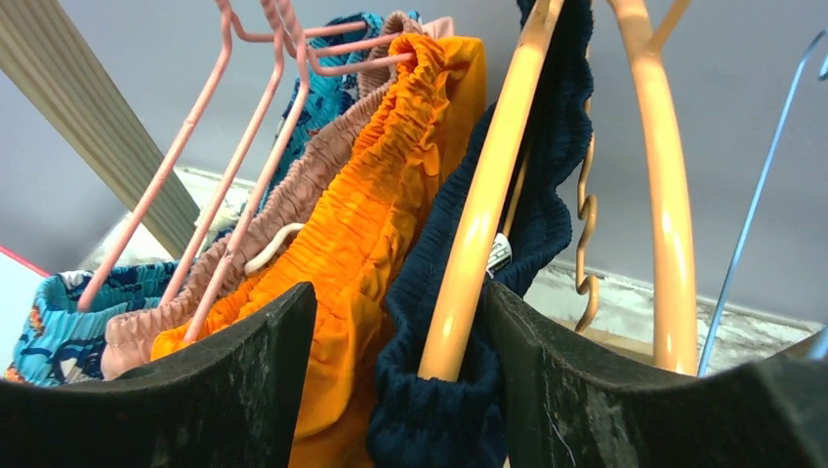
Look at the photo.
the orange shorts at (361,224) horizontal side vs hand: left
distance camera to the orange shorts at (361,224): 10 in
